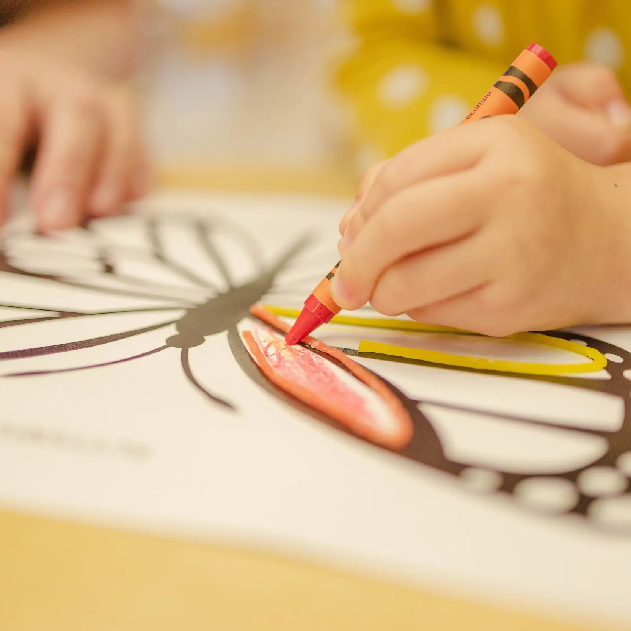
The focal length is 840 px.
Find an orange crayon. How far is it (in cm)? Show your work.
Location: (488, 106)
Edge pixels: (287, 342), (546, 51)
Size in the image = sqrt((546 - 287)^2 + (342 - 51)^2) = 390 px
True size ≈ 8.3 cm
Distance = focal length * true size / size in the image = 840 * 8.3 / 390 = 17.9 cm
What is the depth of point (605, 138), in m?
0.226
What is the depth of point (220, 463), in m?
0.142
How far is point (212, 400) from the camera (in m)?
0.159
